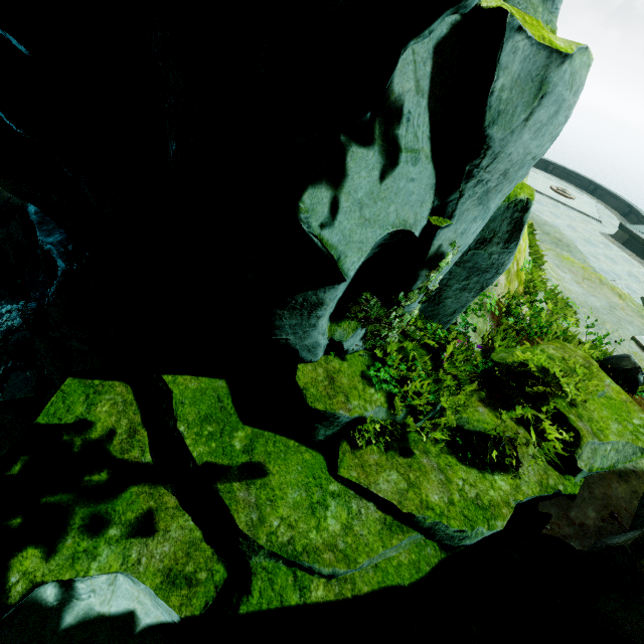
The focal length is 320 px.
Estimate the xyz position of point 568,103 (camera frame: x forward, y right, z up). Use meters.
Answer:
(3.67, 2.80, 2.49)

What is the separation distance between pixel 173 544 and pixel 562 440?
6.32m

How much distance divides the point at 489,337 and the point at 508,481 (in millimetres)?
3274

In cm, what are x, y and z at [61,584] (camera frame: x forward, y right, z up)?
(353, -285, -287)

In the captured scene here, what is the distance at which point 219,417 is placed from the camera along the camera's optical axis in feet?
16.3

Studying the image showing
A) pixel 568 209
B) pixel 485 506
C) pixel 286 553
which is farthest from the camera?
pixel 568 209

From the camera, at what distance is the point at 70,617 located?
3.36 metres

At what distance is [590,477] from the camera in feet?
18.4

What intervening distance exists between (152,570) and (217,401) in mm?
2152

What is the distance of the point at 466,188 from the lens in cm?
381

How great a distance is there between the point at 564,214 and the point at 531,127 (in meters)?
22.2

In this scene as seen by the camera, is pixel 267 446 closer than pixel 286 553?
No

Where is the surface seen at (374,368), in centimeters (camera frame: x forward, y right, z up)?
(519, 85, -75)

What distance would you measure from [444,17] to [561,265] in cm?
1380

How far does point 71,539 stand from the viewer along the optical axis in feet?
12.6

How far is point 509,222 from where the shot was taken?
525 cm

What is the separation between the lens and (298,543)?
4.17 m

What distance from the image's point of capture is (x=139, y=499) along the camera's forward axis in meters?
4.30

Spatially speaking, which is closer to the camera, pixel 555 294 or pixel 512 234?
pixel 512 234

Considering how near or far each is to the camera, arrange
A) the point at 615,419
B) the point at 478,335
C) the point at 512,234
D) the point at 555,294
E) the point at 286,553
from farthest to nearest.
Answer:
1. the point at 555,294
2. the point at 478,335
3. the point at 615,419
4. the point at 512,234
5. the point at 286,553

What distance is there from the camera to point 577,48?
10.5 feet

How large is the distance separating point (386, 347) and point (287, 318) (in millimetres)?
2276

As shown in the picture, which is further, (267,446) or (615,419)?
(615,419)
